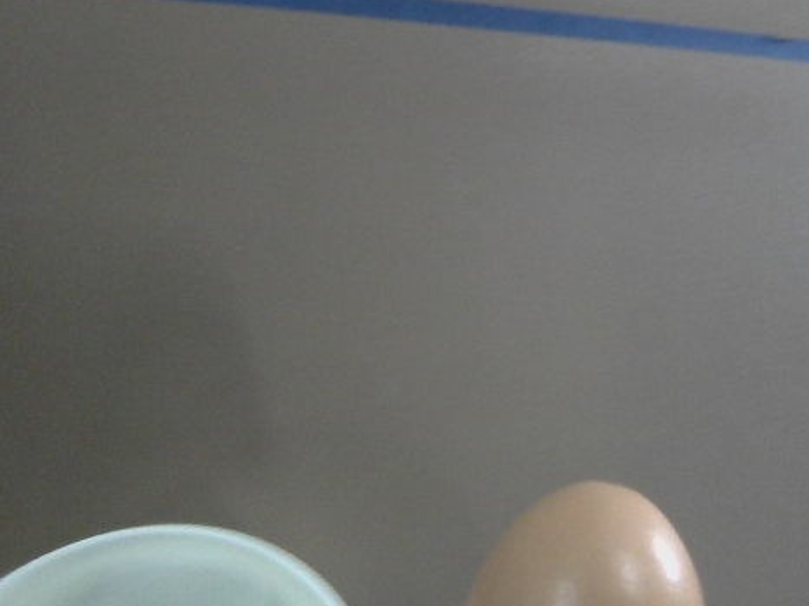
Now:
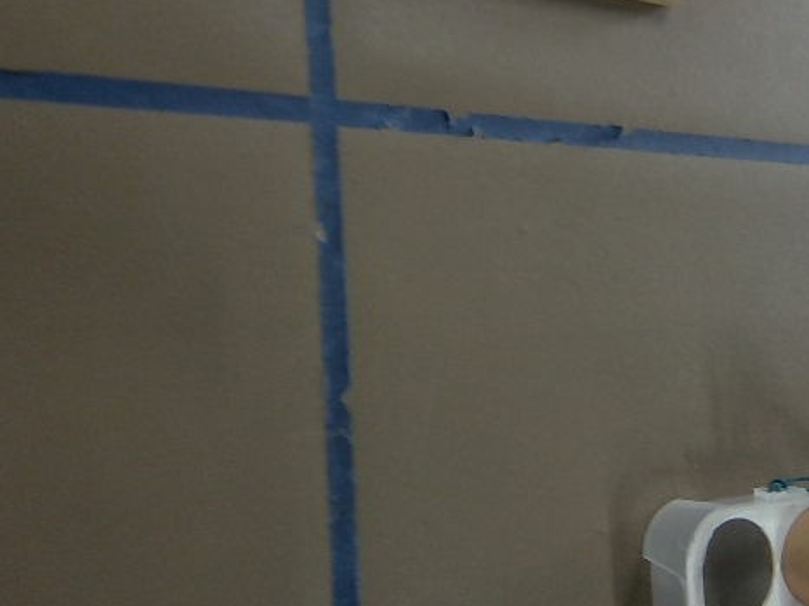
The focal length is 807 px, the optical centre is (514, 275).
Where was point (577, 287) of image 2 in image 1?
out of view
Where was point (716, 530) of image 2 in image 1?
out of view
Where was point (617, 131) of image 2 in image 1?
out of view
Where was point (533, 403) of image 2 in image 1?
out of view
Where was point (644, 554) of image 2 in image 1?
out of view
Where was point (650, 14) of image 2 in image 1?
out of view
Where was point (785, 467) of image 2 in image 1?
out of view
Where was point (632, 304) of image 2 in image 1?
out of view
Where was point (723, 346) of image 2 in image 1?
out of view
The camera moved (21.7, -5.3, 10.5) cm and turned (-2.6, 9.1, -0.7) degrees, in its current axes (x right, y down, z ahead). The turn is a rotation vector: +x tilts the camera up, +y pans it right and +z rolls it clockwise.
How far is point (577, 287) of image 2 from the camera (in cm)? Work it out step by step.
In image 1: out of view, so can't triangulate
Depth ≈ 34.3 cm
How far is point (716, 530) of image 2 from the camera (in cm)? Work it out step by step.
In image 1: out of view, so can't triangulate
Depth ≈ 33.4 cm
